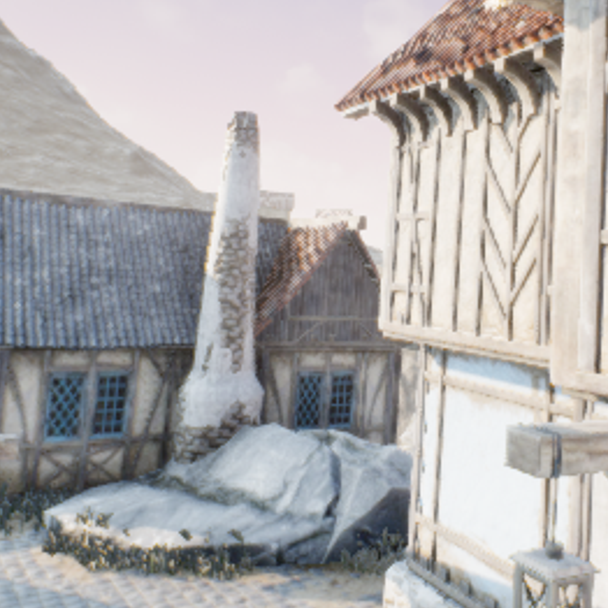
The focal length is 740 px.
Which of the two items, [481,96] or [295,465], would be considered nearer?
[481,96]

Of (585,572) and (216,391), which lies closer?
(585,572)

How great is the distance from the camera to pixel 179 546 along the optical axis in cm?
1278

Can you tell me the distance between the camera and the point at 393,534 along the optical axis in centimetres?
1326

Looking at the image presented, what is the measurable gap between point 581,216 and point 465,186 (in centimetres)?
331

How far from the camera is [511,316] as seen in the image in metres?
7.36

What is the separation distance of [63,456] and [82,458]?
0.35 meters

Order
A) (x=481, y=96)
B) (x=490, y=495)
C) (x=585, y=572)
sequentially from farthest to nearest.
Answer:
(x=490, y=495)
(x=481, y=96)
(x=585, y=572)

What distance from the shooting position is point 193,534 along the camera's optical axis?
13.3 metres

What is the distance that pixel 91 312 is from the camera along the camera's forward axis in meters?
16.0

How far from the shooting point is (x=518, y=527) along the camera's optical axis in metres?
8.11

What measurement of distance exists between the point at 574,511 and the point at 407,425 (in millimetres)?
41327

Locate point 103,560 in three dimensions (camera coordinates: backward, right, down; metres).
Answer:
(-12.59, -2.93, 3.80)

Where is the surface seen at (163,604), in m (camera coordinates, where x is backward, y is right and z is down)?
(-11.39, -1.82, 4.06)

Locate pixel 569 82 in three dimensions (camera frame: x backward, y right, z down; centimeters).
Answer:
(-505, 195, -162)

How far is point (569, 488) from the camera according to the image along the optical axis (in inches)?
292

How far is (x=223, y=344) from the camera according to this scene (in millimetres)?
16029

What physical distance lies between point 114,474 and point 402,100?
10.9 meters

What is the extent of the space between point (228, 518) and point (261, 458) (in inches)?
60.3

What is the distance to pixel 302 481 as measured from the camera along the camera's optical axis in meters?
14.1

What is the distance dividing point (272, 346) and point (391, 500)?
4952 mm

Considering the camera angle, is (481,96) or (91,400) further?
(91,400)

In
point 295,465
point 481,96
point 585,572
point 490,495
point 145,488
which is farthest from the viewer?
point 145,488
